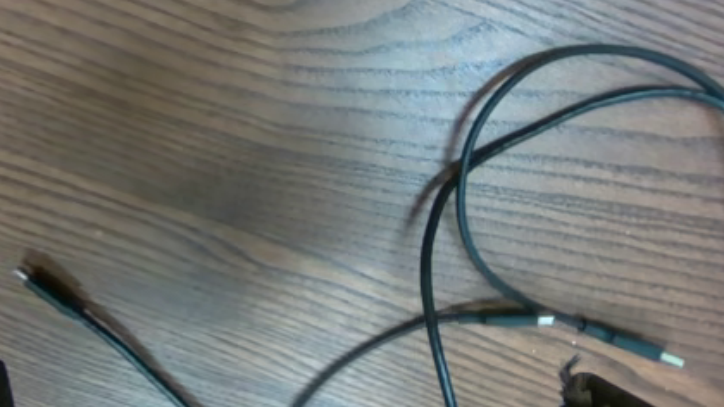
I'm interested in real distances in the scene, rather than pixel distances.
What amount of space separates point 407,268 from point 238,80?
4.58 inches

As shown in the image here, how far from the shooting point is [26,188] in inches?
9.48

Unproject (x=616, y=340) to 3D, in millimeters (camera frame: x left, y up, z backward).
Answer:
(-122, -66, -288)

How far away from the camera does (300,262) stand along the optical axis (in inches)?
10.35

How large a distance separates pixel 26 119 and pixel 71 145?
0.02 meters

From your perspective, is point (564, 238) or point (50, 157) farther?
point (564, 238)

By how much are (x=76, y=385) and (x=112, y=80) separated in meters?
0.15

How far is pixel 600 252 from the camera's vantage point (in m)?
0.28

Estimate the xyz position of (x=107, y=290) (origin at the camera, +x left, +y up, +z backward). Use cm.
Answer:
(12.2, -4.2, -25.6)

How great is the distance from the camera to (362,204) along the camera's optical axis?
10.23 inches

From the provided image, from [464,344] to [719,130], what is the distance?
0.15 metres

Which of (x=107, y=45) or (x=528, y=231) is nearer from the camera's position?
(x=107, y=45)

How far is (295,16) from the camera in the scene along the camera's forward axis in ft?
0.78

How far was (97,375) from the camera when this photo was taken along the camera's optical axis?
0.27m

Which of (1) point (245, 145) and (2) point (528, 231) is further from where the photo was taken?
(2) point (528, 231)

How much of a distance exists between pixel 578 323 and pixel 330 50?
176 mm

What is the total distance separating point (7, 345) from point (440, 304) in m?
0.21

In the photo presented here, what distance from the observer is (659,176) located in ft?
0.89

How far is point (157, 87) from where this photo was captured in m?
0.24

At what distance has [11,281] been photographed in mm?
250

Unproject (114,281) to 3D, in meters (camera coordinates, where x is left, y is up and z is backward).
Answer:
(0.118, -0.037, -0.255)
